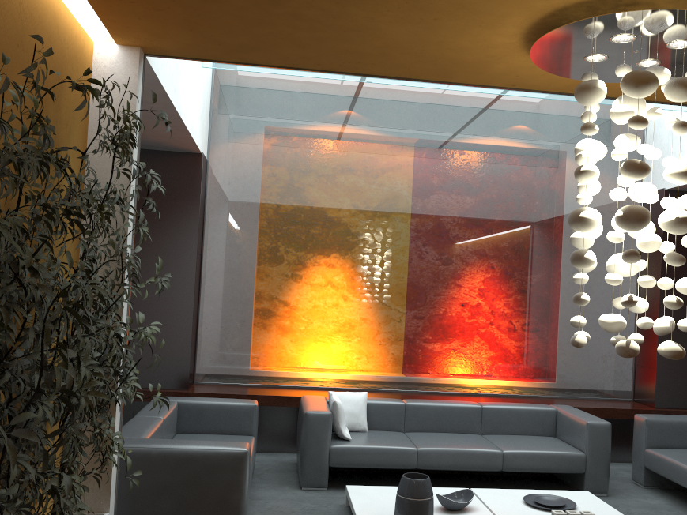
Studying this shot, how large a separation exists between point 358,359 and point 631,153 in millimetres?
3973

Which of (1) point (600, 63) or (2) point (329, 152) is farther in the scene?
(2) point (329, 152)

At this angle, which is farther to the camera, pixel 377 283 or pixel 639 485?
pixel 377 283

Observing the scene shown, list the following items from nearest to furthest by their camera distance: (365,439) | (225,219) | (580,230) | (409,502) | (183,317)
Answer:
(580,230) → (409,502) → (365,439) → (183,317) → (225,219)

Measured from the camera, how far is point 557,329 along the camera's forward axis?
7.93 meters

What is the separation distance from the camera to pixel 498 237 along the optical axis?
791 cm

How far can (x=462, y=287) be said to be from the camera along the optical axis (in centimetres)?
785

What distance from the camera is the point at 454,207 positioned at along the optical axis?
310 inches

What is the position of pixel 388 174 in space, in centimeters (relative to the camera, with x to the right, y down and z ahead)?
(50, -92, 783)

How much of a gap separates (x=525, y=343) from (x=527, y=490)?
8.17 ft

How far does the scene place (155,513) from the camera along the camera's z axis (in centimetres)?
433

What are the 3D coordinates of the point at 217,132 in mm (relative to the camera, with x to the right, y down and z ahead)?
(-1361, -1357, 7669)

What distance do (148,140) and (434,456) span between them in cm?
390

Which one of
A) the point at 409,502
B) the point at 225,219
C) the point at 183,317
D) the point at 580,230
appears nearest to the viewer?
the point at 580,230

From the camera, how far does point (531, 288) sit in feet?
26.0

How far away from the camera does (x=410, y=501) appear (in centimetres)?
461

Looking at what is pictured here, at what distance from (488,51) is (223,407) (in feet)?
12.6

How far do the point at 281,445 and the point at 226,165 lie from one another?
3035mm

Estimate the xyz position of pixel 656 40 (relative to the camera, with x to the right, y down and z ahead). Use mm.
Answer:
(1445, -1001, 3217)

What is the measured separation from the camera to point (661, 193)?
25.2ft

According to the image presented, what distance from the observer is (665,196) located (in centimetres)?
761

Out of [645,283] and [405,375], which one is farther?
[405,375]

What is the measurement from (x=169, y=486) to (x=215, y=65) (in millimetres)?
4071
